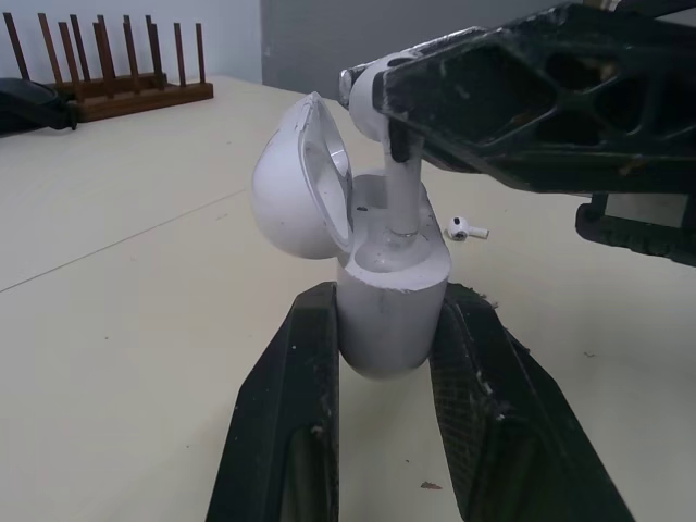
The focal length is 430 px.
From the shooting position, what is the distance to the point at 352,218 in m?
0.080

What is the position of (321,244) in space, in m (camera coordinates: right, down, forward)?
(-0.005, -0.003, 0.072)

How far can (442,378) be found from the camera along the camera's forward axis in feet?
0.252

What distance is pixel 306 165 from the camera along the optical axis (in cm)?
7.0

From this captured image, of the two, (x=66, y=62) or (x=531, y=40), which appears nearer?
(x=531, y=40)

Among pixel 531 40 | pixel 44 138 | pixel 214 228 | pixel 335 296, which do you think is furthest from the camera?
pixel 44 138

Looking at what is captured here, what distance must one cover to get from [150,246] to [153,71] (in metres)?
0.447

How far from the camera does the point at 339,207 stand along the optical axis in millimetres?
76

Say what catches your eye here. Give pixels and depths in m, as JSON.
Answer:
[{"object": "earbud case", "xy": [394, 286], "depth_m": 0.071}, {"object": "lid", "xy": [295, 184], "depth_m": 0.068}]

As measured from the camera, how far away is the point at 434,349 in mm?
83

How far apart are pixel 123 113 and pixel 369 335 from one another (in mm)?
503

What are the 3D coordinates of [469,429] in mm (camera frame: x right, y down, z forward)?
(18, 26, 65)

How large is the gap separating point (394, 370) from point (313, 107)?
53 mm

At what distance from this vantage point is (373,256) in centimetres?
7.4

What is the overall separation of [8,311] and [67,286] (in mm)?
26

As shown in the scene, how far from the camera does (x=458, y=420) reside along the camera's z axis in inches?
2.70

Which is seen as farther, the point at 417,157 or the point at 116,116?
the point at 116,116

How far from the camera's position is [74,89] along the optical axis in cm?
48.4
